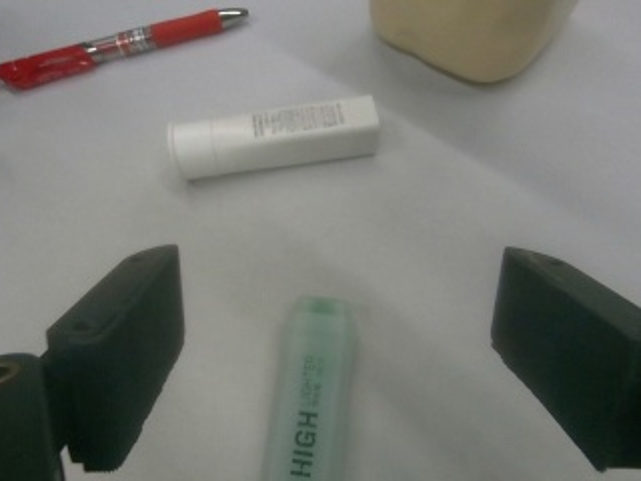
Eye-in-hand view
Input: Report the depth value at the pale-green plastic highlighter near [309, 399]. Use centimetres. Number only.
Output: 13.9
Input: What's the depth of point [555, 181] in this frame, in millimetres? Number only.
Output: 189
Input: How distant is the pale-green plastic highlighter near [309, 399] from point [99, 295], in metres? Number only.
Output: 0.084
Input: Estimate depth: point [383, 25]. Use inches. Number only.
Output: 8.5
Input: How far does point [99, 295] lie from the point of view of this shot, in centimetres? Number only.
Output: 7.4
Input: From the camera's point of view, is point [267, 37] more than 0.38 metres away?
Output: Nope
